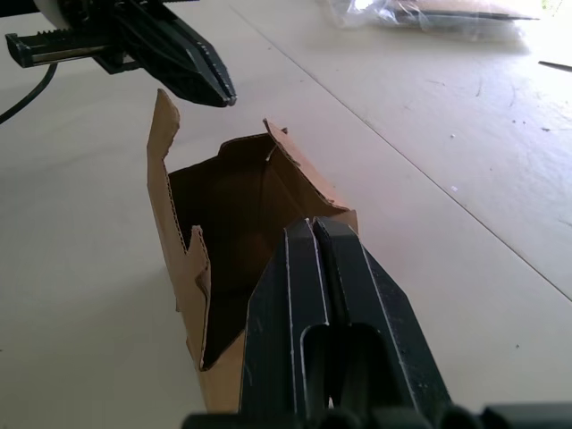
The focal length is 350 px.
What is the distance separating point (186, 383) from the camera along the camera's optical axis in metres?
0.172

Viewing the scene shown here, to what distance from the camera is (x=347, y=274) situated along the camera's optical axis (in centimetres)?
6.7

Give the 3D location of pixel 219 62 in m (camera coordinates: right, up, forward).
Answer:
(-0.031, 0.071, 0.165)

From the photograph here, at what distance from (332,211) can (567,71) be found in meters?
0.424

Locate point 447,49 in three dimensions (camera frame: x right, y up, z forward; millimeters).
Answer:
(194, 195, 415)

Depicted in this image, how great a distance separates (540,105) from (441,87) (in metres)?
0.094

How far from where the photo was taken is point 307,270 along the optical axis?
6.8 centimetres

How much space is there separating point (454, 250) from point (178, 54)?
0.200 meters

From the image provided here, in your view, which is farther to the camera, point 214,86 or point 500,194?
point 500,194

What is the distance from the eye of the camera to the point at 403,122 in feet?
1.056

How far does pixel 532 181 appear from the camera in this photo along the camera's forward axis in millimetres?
269

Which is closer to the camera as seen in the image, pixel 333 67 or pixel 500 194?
pixel 500 194

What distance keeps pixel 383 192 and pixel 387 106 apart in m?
0.117

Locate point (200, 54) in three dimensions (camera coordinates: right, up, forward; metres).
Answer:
(-0.040, 0.074, 0.163)

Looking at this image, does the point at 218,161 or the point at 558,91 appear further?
the point at 558,91

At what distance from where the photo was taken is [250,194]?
0.662 feet

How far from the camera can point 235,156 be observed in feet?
0.588

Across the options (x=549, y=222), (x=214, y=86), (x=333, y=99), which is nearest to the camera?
(x=214, y=86)

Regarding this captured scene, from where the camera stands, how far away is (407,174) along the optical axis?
10.91 inches

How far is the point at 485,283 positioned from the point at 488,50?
1.103 ft

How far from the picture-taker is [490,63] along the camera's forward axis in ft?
1.294

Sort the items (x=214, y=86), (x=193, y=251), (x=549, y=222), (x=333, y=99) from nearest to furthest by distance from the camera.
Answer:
1. (x=193, y=251)
2. (x=214, y=86)
3. (x=549, y=222)
4. (x=333, y=99)

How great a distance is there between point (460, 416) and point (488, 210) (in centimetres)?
23.6
